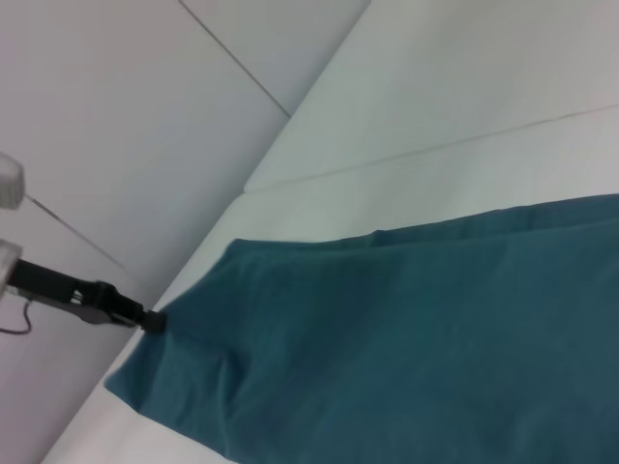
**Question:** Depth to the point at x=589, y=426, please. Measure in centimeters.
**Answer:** 28.8 cm

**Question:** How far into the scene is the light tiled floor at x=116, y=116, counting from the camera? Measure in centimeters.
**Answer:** 92.3 cm

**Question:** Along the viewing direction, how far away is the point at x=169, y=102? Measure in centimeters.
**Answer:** 96.3 cm

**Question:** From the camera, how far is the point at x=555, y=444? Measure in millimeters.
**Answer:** 294 mm

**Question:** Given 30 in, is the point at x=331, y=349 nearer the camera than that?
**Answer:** yes

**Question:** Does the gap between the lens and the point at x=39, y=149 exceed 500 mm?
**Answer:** yes

